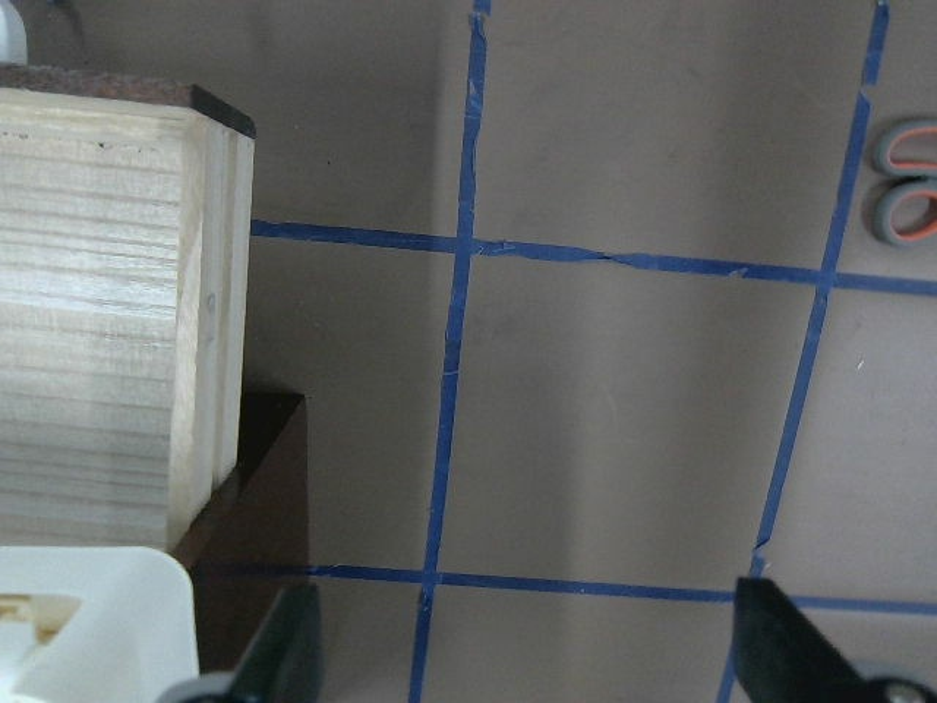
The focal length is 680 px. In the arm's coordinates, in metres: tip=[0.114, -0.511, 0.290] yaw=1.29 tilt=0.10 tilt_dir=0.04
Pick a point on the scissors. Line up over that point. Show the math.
Scissors: at (905, 167)
Spot straight below the gripper: (476, 349)
Gap right in the picture ≈ 0.267 m
Gap up in the picture ≈ 0.109 m
Picture right, in the arm's axes = (cos(yaw), sin(yaw)) = (cos(1.29), sin(1.29)) = (0.277, 0.961)
Picture up, in the arm's axes = (-sin(yaw), cos(yaw)) = (-0.961, 0.277)
Move = gap right * picture right + gap up * picture up = 0.267 * (0.277, 0.961) + 0.109 * (-0.961, 0.277) = (-0.031, 0.287) m
New position = tip + move = (0.114, -0.511) + (-0.031, 0.287) = (0.083, -0.224) m
Length of the move = sqrt((-0.031)^2 + 0.287^2) = 0.289 m
Lined up before the move (within 0.02 m)? 0.289 >= 0.02, so no
